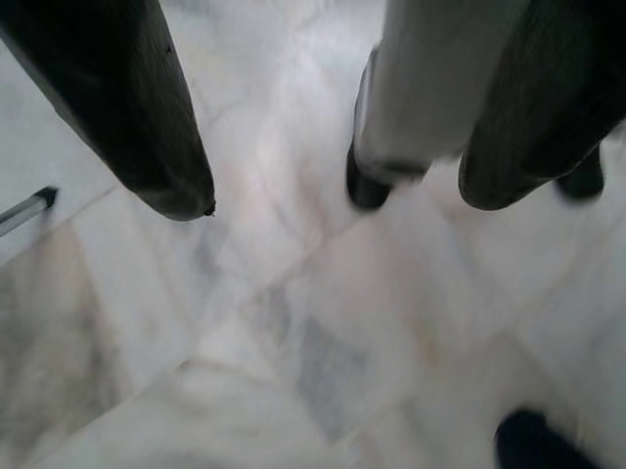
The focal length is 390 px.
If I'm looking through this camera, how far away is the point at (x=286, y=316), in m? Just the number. 0.622
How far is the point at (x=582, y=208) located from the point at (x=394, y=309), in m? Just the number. 0.321
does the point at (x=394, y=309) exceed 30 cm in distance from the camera Yes
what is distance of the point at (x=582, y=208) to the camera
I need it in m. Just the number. 0.589
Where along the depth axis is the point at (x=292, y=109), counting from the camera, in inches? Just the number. 25.2
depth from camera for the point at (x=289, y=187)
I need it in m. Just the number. 0.626
